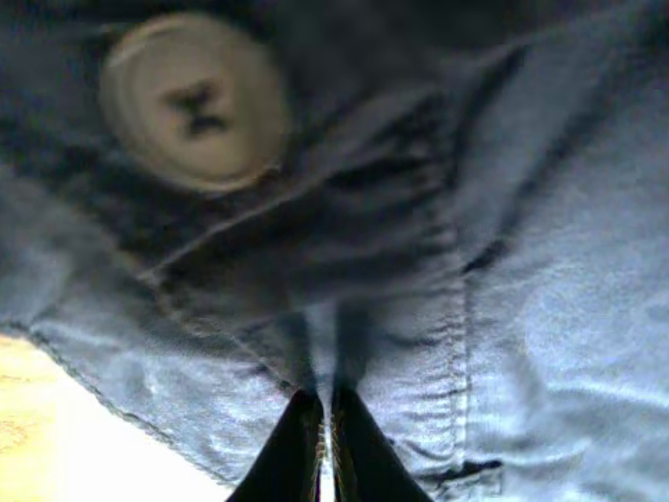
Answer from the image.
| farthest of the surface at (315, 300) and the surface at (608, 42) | surface at (315, 300) |
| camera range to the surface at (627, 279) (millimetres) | 94 |
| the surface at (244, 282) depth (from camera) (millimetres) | 85 |
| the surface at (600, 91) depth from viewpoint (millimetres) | 70 |
